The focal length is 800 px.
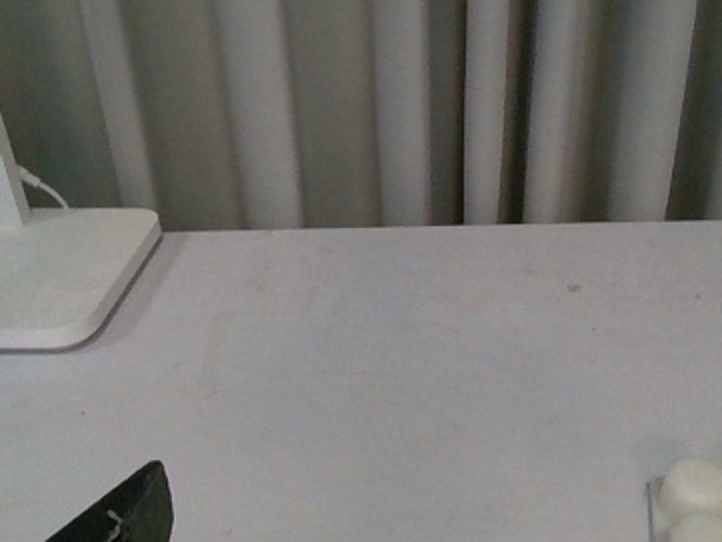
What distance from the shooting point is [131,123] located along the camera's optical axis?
0.581 meters

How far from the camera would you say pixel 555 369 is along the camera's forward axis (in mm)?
414

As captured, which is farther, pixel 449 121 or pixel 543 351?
pixel 449 121

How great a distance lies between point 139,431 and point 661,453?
0.248 meters

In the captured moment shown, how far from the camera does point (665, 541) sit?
308mm

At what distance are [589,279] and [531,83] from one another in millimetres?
159

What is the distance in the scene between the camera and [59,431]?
39.4 centimetres

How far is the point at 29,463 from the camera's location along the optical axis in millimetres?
374

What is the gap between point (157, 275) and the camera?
528mm

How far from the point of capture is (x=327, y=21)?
0.564 m

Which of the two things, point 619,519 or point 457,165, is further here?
point 457,165

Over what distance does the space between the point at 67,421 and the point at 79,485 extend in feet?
0.162

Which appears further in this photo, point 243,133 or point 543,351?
point 243,133

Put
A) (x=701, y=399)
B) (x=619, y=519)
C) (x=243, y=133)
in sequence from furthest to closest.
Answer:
(x=243, y=133) → (x=701, y=399) → (x=619, y=519)

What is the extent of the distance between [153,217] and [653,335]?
339mm

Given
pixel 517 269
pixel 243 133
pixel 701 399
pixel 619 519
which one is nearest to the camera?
pixel 619 519

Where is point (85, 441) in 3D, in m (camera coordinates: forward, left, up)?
(0.386, 0.131, -0.082)

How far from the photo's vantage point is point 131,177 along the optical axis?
0.602 m

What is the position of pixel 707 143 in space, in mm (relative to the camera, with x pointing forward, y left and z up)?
(582, -259, 96)

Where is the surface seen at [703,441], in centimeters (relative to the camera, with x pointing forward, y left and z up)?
(36.0, -16.0, -8.0)

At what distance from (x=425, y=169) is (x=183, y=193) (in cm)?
19.0

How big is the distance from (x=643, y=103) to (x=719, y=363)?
0.710 feet

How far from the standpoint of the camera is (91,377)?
1.420 ft
